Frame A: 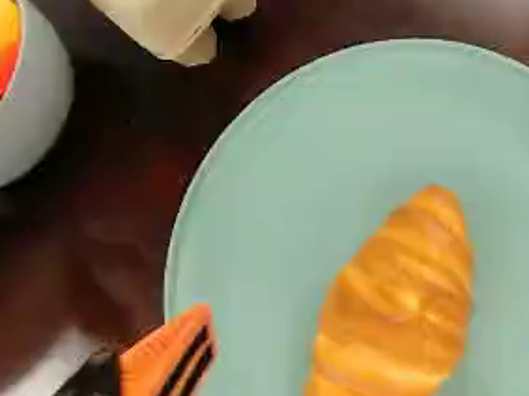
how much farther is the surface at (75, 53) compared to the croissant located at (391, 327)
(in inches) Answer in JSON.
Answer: {"result_in": 9}
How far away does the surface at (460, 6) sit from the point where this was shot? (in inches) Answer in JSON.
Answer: {"result_in": 10}
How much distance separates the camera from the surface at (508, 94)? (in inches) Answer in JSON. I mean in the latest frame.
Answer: {"result_in": 8}
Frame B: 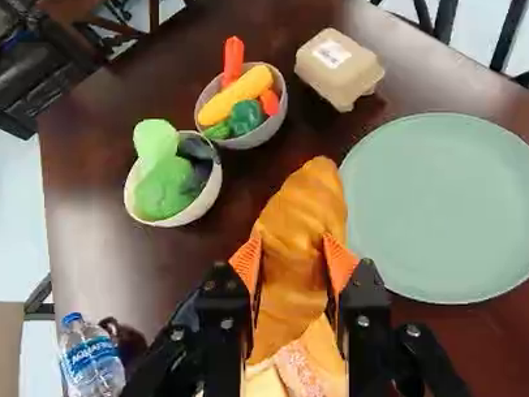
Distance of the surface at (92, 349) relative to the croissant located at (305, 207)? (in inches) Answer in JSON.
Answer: {"result_in": 16}
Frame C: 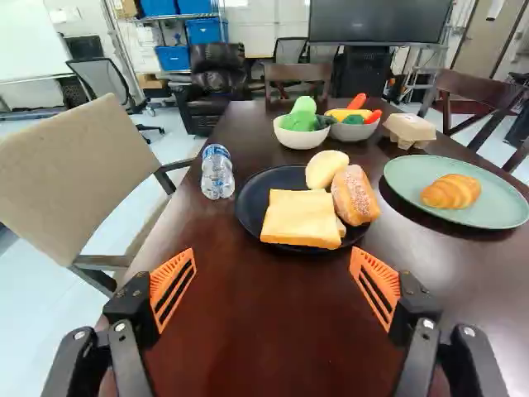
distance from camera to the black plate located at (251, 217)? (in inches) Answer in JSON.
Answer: {"result_in": 14}
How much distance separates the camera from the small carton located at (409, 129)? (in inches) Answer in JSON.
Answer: {"result_in": 21}
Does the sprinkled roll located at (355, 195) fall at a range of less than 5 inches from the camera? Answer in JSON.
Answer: {"result": false}
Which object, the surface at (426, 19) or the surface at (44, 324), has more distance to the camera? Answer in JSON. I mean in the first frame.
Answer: {"result": "surface at (44, 324)"}
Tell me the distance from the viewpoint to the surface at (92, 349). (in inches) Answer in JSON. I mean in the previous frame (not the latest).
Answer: {"result_in": 17}
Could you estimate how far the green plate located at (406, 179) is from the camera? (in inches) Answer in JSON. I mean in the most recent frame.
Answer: {"result_in": 17}
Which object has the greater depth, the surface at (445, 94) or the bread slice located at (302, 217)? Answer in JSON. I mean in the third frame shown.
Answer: {"result": "surface at (445, 94)"}
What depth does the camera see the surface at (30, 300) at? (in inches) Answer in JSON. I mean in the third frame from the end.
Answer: {"result_in": 14}
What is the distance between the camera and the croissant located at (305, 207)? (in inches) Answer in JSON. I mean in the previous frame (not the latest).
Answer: {"result_in": 8}
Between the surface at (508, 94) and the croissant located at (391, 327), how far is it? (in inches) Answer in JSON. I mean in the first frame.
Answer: {"result_in": 5}
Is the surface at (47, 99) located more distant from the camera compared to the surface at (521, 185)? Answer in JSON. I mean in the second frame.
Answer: {"result": true}
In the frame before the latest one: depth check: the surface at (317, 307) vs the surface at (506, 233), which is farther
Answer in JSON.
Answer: {"result": "surface at (506, 233)"}
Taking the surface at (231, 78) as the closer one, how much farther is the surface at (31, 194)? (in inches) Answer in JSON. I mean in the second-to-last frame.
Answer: {"result_in": 60}
